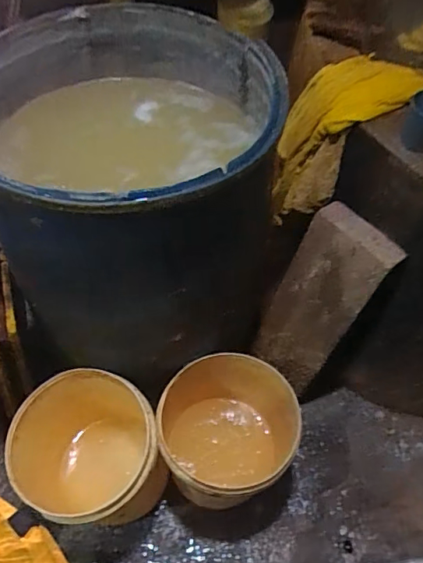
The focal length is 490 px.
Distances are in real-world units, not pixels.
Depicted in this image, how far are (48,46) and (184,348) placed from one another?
26.88 inches

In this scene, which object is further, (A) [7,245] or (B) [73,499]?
(B) [73,499]

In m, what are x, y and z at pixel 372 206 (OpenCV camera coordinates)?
(0.339, -0.153, 1.056)

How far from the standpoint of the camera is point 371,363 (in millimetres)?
1309

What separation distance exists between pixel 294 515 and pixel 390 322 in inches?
23.28

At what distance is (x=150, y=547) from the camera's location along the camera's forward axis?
4.105 feet

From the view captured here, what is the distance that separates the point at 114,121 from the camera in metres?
1.13

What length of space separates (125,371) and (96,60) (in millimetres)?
687

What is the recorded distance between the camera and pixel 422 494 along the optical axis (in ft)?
4.38

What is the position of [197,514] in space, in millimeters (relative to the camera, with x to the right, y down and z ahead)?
(-40, 662, 1349)

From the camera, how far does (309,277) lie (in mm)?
1182

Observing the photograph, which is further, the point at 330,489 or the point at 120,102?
the point at 330,489

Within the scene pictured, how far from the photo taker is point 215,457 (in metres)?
1.29

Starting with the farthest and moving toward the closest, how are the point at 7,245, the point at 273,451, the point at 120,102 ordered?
the point at 273,451 > the point at 120,102 > the point at 7,245

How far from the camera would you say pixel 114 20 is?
1.05 meters

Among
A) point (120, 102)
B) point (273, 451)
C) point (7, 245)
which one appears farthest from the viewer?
point (273, 451)

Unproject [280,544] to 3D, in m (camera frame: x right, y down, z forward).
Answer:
(0.181, 0.697, 1.250)

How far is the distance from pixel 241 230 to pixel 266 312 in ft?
0.77

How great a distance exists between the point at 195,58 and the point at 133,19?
0.475 ft

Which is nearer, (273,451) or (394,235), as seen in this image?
(394,235)

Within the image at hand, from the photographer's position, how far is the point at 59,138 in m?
1.08

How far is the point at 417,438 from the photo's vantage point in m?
1.43

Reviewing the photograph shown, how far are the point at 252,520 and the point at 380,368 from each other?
548 mm
